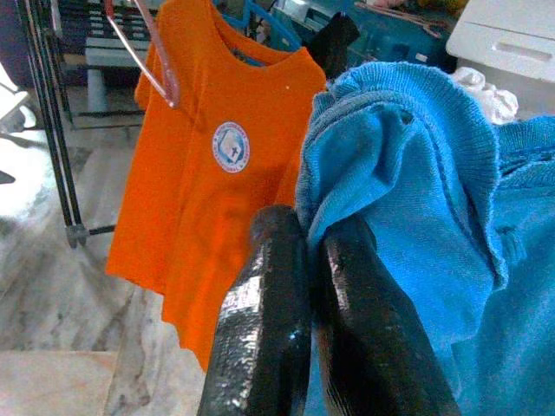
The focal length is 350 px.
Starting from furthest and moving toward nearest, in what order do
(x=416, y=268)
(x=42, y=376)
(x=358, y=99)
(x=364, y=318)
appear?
(x=42, y=376) → (x=416, y=268) → (x=358, y=99) → (x=364, y=318)

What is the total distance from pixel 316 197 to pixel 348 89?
1.07 inches

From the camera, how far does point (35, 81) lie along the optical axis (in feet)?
2.747

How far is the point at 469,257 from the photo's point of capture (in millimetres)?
100

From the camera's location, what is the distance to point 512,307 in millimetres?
122

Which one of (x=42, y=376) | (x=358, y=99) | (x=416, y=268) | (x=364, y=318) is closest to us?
(x=364, y=318)

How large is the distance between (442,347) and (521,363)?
3.4 centimetres

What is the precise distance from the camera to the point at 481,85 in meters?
0.819

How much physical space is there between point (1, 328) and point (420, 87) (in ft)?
3.205

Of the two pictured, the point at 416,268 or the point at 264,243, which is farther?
the point at 416,268

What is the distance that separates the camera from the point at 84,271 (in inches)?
35.87

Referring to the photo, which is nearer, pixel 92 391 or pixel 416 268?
pixel 416 268

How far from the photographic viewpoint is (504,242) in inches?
4.42

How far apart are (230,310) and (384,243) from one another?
55 mm

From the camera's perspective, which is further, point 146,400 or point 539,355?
point 146,400

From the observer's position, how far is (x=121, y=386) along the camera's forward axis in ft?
2.401

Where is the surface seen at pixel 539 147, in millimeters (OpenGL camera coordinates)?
(78, 18, -105)

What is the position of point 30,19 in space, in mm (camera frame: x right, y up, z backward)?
(-538, 407, -758)

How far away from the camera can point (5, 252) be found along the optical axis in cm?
89.8

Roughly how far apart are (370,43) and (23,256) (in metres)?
1.061

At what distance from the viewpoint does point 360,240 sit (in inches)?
2.87

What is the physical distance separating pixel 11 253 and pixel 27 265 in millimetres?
59

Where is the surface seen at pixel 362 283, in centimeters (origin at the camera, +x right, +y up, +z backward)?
(1.5, -1.4, -6.4)
